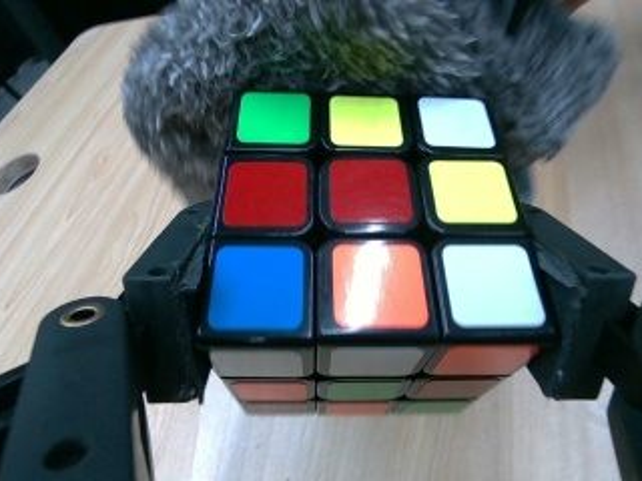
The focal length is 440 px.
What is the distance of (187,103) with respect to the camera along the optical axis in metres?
0.114

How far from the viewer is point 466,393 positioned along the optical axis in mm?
96

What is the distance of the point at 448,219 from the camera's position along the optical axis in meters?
0.087

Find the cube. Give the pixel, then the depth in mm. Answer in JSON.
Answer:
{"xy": [370, 215], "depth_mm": 88}

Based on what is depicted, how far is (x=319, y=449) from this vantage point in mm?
185

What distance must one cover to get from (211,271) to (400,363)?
1.54 inches

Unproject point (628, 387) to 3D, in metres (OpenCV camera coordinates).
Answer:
(0.050, 0.024, 0.069)

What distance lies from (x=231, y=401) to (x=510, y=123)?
170 mm

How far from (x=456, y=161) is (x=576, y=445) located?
133 millimetres

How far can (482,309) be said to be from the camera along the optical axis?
7.8cm

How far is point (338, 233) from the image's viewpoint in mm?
86

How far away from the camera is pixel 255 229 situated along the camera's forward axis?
0.086 m

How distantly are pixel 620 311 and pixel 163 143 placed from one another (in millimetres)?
112

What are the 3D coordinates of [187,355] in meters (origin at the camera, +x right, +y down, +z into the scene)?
(-0.024, 0.020, 0.078)

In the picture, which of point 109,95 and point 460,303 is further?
point 109,95

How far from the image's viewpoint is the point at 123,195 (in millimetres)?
326

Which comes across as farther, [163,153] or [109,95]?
[109,95]

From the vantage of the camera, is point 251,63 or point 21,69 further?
point 21,69
